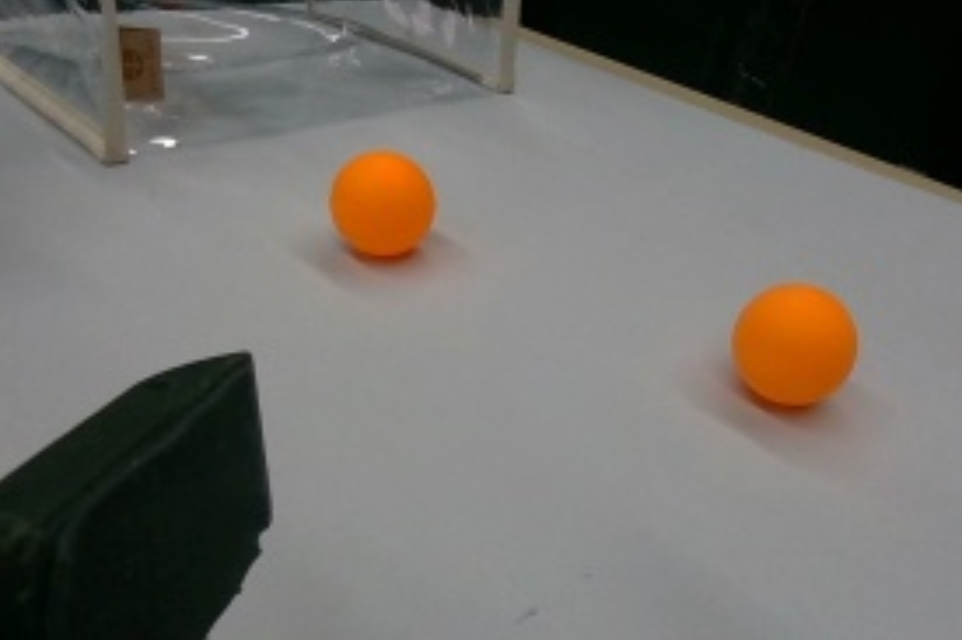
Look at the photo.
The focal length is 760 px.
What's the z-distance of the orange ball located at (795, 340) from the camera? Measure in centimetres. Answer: 23.6 cm.
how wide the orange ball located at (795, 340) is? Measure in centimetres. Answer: 3.8 cm.
